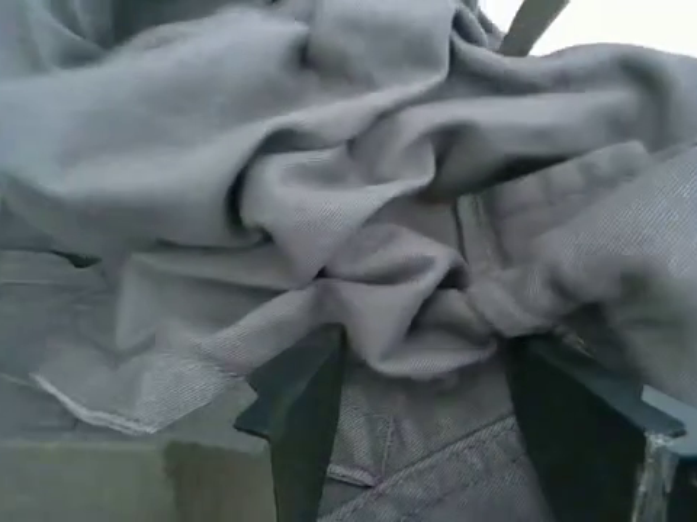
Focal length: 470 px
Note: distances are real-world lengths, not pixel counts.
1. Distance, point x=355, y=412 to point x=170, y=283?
Around 5.6 cm.
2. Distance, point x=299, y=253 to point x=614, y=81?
Around 8.3 cm.
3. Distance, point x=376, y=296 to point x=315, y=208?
Around 2.3 cm.
